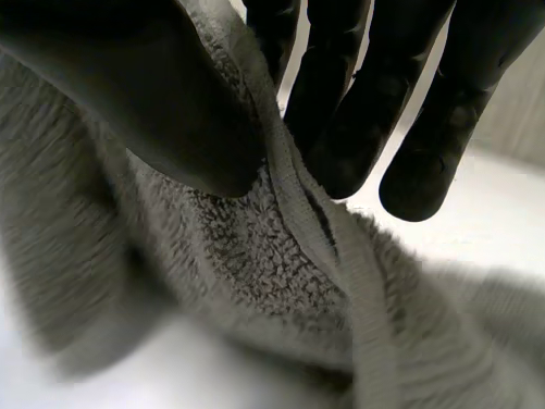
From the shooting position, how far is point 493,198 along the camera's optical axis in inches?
21.17

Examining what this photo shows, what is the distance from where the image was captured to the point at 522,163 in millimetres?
611

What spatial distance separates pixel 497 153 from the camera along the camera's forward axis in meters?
0.632

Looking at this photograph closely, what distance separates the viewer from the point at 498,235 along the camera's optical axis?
0.438 metres

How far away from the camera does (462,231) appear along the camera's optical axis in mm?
440

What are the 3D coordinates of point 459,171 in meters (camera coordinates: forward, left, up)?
(0.621, -0.273, 0.048)

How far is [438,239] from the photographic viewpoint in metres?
0.416

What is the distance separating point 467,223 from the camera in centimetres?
45.8

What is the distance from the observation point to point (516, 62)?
1.936 feet

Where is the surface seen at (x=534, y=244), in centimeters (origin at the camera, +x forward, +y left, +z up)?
(42.9, -26.8, -4.0)

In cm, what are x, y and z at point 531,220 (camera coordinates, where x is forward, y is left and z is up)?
(48.6, -29.8, -1.8)

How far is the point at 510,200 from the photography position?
0.537 m
